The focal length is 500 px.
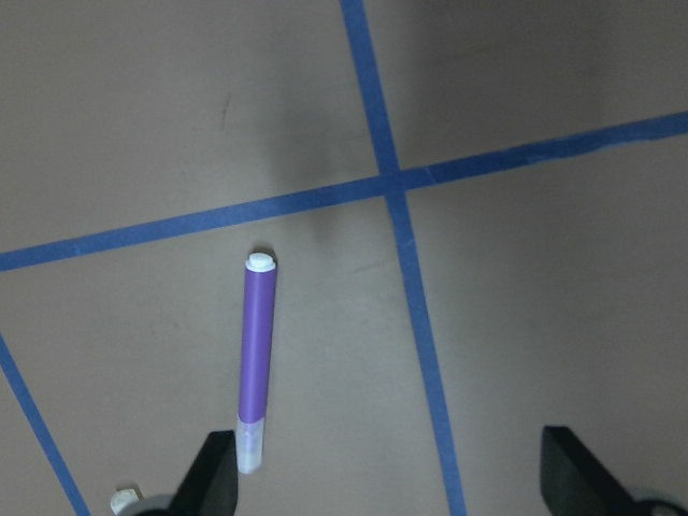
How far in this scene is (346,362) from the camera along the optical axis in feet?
0.91

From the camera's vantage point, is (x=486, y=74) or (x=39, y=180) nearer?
(x=486, y=74)

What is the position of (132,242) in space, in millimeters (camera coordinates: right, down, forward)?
(-113, -9, 262)

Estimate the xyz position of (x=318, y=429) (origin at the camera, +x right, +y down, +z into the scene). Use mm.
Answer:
(-17, 100, 294)

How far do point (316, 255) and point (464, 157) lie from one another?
0.09m

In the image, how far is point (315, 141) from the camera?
0.784 feet

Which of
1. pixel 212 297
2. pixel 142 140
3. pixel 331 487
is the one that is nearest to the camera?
pixel 142 140

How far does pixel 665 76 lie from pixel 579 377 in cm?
15.5

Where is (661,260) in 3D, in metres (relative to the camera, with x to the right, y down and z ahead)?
(0.156, 0.000, 0.246)

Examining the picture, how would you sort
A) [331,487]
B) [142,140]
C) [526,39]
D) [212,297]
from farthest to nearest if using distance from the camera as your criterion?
[331,487] → [212,297] → [142,140] → [526,39]

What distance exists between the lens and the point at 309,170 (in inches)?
9.60

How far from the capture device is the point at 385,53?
22.4cm

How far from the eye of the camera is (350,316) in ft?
0.88

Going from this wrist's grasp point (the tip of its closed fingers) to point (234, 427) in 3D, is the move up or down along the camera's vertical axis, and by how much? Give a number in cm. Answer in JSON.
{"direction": "down", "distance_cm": 4.2}

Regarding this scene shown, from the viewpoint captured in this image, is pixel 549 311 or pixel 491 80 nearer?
pixel 491 80

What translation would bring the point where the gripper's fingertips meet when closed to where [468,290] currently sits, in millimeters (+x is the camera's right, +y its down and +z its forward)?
(50, -42, 98)

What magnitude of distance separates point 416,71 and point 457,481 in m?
0.23

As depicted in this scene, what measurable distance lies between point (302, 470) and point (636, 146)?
253mm

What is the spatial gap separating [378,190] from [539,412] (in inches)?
6.09

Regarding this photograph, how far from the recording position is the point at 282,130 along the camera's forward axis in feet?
0.78

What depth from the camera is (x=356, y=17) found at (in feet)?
0.72

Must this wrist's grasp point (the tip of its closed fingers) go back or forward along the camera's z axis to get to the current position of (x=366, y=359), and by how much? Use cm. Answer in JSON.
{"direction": "forward", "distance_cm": 11.6}

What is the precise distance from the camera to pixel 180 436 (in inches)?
11.87

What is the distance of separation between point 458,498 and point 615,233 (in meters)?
0.18

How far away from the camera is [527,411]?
0.917 ft

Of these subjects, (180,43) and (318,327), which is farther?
(318,327)

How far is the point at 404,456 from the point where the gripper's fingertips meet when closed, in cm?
14.9
